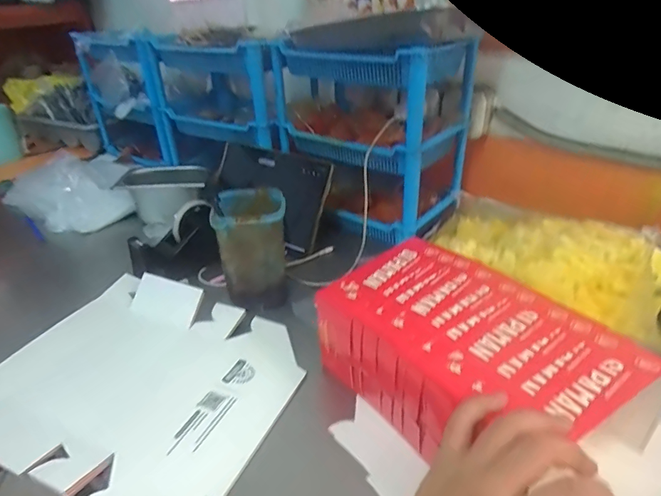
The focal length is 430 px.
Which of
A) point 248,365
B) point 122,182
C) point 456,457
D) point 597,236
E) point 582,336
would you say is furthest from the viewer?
point 122,182

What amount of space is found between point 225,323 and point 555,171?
2.009 ft

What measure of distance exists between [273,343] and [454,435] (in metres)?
0.295

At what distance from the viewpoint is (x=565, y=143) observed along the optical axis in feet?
2.409

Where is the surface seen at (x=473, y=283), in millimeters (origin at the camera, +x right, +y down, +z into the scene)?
(154, 38, 469)

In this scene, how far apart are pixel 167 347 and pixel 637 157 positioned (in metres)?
0.743

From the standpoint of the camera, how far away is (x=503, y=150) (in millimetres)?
781

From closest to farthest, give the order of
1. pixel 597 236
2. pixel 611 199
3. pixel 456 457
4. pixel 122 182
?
pixel 456 457 < pixel 597 236 < pixel 611 199 < pixel 122 182

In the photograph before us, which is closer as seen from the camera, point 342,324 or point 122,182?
point 342,324

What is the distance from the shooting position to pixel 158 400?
1.755ft

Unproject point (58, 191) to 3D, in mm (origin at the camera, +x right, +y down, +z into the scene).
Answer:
(-536, -112, 856)

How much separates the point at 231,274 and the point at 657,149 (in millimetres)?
653

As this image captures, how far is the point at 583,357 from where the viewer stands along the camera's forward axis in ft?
1.212

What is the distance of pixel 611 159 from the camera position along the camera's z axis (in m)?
0.709

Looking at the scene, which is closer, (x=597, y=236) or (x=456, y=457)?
(x=456, y=457)

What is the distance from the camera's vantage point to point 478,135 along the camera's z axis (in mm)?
771

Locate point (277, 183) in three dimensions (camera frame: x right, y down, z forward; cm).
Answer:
(-11.8, -14.3, 96.3)

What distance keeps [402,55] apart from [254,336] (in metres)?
0.418

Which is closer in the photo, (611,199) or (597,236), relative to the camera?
(597,236)

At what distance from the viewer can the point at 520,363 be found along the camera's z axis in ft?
1.211

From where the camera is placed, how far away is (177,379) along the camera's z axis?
0.544 metres

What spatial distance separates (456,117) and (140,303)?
1.912 feet

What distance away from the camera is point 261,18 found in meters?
0.914
